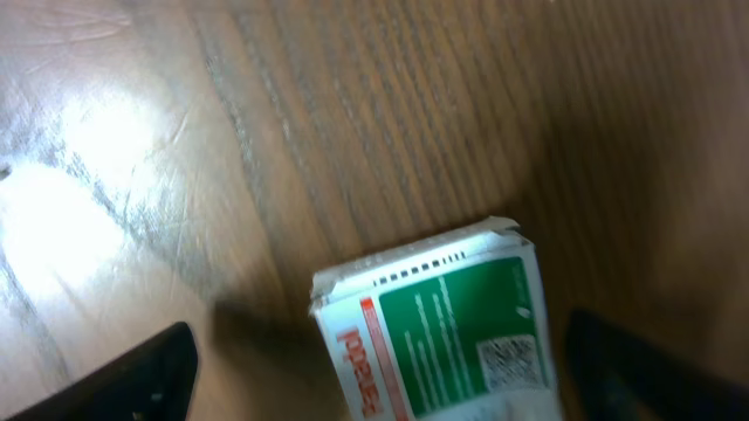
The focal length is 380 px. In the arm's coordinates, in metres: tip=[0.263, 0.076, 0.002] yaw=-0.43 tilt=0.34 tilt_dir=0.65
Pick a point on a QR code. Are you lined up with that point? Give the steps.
QR code: pixel (508, 354)
Going straight down, the gripper lands at: (370, 348)
Error right in the picture ≈ 0.032 m
Error up in the picture ≈ -0.001 m
Picture right, in the arm's axes = (cos(yaw), sin(yaw)) = (cos(-0.43), sin(-0.43)) = (0.909, -0.417)
Picture up, in the arm's axes = (-sin(yaw), cos(yaw)) = (0.417, 0.909)
Move = error right × picture right + error up × picture up = 0.032 × (0.909, -0.417) + (-0.001) × (0.417, 0.909) = (0.029, -0.014) m
Target = tip + move = (0.263, 0.076) + (0.029, -0.014) = (0.292, 0.062) m
Distance to move = √(0.029² + (-0.014)²) = 0.032 m
Lined up (within 0.02 m)? 0.032 ≥ 0.02, so no
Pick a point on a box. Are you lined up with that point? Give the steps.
Box: pixel (427, 310)
Going straight down, the gripper lands at: (370, 348)
Error right in the picture ≈ 0.012 m
Error up in the picture ≈ 0.011 m
Picture right, in the arm's axes = (cos(yaw), sin(yaw)) = (cos(-0.43), sin(-0.43)) = (0.909, -0.417)
Picture up, in the arm's axes = (-sin(yaw), cos(yaw)) = (0.417, 0.909)
Move = error right × picture right + error up × picture up = 0.012 × (0.909, -0.417) + 0.011 × (0.417, 0.909) = (0.015, 0.005) m
Target = tip + move = (0.263, 0.076) + (0.015, 0.005) = (0.278, 0.081) m
Distance to move = √(0.015² + 0.005²) = 0.016 m
Lined up (within 0.02 m)? 0.016 < 0.02, so yes
